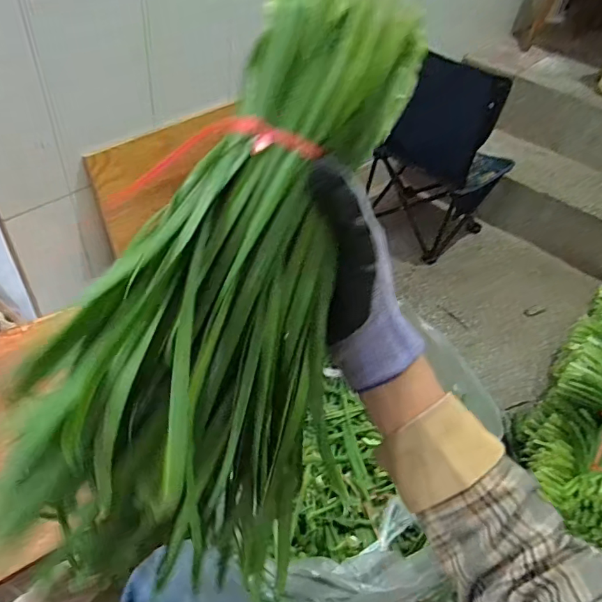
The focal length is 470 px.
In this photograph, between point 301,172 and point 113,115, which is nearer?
point 301,172

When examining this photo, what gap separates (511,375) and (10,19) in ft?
4.109

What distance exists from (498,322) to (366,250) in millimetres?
1253

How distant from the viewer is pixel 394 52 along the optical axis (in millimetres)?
288

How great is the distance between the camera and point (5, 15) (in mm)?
659

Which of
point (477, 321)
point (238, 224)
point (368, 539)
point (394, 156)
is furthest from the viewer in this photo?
point (394, 156)

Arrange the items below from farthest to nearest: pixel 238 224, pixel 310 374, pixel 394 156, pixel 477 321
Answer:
1. pixel 394 156
2. pixel 477 321
3. pixel 310 374
4. pixel 238 224

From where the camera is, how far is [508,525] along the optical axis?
0.299m

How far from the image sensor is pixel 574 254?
1614mm

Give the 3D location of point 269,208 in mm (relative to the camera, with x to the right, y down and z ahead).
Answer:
(-19, -50, 274)

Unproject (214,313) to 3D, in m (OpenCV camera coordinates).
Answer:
(-0.051, 0.008, 0.276)

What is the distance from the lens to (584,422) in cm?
89.7

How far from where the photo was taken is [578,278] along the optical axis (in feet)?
5.152

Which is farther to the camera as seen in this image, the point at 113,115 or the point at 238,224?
the point at 113,115

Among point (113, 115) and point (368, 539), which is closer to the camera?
point (368, 539)

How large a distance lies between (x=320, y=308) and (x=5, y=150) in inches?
26.57

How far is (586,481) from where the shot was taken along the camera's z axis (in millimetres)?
705

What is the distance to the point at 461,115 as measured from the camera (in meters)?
1.396

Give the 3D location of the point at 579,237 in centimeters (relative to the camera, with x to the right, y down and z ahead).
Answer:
(85.7, -18.6, 158.2)

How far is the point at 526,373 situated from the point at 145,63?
44.31 inches

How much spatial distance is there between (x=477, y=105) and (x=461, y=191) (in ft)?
0.806

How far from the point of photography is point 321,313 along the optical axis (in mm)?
302

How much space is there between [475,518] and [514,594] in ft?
0.159
